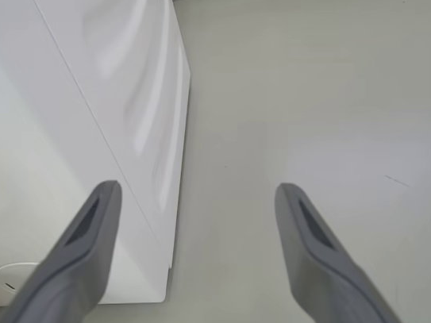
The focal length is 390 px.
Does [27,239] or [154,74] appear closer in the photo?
[27,239]

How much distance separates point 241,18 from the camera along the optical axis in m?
0.627

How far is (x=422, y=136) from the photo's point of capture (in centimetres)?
43.8

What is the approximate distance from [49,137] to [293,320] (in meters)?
0.264

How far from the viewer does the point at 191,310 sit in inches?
14.46

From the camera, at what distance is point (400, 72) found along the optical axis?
1.638 feet

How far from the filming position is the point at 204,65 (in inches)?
22.52

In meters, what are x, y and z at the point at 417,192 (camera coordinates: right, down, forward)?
(0.198, 0.030, 0.402)

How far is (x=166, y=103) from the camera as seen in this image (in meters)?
0.400

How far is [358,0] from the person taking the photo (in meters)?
0.603

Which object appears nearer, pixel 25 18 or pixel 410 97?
pixel 25 18

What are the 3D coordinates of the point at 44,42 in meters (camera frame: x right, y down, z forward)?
(-0.085, -0.059, 0.183)

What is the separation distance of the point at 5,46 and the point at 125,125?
0.442 feet

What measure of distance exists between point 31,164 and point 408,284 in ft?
1.047

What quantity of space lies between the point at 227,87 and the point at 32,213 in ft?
1.157

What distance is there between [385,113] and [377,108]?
0.036 feet

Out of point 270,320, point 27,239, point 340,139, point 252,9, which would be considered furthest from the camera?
point 252,9

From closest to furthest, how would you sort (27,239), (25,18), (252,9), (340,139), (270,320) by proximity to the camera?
(25,18)
(27,239)
(270,320)
(340,139)
(252,9)

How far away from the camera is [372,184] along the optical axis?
415 millimetres

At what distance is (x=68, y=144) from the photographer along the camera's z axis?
0.669 feet

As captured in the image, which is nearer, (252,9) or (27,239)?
(27,239)

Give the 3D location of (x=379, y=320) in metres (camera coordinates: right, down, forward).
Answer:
(0.027, 0.026, 0.068)

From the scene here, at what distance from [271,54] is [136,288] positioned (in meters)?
0.379
